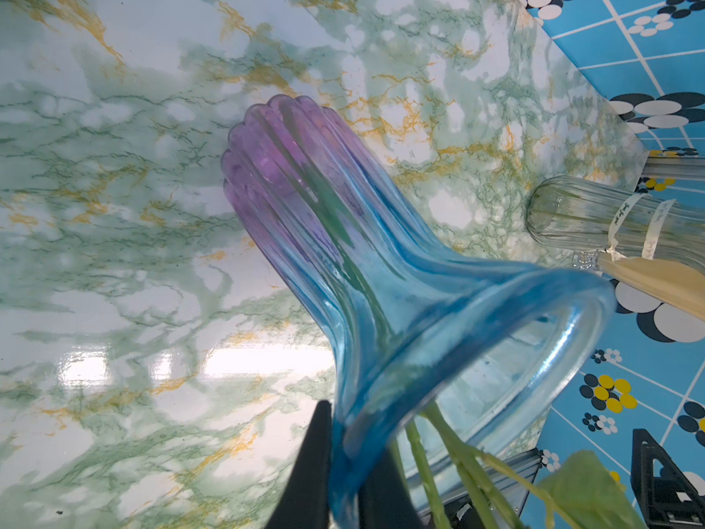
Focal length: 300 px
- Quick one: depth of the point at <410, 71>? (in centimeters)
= 30.0
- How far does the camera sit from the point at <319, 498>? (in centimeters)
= 5.9
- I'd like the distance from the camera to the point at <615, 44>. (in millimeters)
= 381
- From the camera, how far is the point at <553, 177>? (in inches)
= 18.9
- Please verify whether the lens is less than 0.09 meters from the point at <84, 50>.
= no
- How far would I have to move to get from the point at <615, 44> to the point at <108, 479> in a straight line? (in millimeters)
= 720
